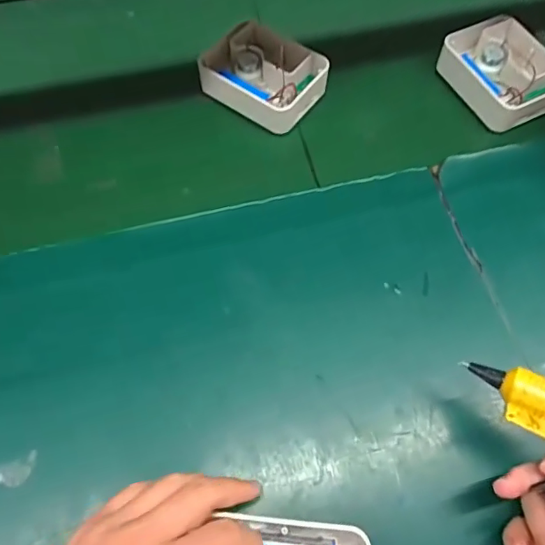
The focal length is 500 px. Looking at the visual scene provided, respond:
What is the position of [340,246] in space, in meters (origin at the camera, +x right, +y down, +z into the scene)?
(0.067, -0.026, 0.498)

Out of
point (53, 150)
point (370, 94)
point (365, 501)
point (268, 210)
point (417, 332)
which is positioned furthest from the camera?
point (370, 94)

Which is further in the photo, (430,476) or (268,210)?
(268,210)

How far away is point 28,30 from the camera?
78.5cm

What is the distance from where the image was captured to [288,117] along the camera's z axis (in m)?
0.568

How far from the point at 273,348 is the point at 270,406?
5.2 cm

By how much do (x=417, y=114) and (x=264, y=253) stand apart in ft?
1.516

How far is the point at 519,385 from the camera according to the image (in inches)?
14.21

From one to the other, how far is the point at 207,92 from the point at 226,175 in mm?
111

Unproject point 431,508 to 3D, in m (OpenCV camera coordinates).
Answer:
(0.125, 0.186, 0.396)

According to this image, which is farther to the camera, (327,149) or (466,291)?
(327,149)

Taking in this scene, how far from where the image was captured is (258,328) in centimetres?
46.5

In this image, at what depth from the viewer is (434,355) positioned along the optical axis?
17.84 inches

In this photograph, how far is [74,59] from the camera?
2.732 feet

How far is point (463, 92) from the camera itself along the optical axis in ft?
1.923

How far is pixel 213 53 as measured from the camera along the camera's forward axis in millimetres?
574

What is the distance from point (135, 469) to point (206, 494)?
0.391 ft

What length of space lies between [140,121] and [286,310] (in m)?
0.329

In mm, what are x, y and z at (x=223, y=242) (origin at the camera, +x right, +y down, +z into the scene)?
(-49, -30, 502)

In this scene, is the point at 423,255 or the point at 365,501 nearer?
the point at 365,501

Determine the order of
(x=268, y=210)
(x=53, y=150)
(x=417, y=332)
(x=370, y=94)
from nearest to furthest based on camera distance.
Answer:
(x=417, y=332)
(x=268, y=210)
(x=53, y=150)
(x=370, y=94)

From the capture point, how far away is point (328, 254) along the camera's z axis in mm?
496

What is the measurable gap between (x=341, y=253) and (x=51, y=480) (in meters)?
0.320
